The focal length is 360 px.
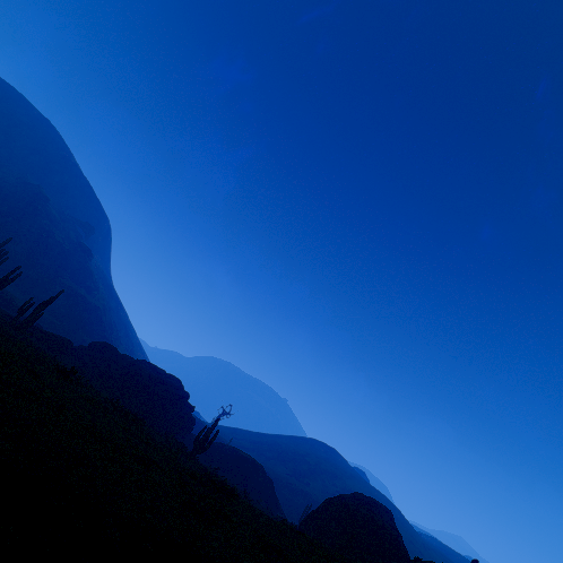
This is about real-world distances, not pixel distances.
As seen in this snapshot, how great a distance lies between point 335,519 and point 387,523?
3031mm

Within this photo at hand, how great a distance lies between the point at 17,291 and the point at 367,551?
2469 inches

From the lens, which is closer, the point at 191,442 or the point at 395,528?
the point at 395,528

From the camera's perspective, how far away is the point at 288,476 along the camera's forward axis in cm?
7369

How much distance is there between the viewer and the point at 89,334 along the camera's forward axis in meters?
68.8

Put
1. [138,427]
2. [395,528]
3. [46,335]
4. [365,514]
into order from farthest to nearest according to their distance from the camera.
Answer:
1. [46,335]
2. [395,528]
3. [365,514]
4. [138,427]

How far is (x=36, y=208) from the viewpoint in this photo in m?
75.3

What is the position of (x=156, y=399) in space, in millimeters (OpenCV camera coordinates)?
(-11923, 11264, 36793)

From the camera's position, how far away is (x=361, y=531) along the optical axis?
2095 cm

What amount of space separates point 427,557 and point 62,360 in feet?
257

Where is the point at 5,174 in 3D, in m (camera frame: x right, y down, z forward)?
(-58.39, -23.03, 78.76)

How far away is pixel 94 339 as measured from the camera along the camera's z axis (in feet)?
227

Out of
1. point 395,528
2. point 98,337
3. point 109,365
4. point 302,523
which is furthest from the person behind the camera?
point 98,337

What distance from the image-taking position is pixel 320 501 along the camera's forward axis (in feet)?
225

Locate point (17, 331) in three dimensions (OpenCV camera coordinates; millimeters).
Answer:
(-17732, 3268, 25869)

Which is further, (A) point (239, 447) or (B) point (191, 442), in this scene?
(A) point (239, 447)

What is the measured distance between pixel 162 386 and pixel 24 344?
23777 millimetres

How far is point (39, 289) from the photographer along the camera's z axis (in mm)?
63921

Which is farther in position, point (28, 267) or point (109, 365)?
point (28, 267)

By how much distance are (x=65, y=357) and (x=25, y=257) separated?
1626 inches

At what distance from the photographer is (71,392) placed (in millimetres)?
12701

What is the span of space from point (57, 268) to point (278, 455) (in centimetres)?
5930

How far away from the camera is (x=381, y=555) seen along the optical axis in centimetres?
1974
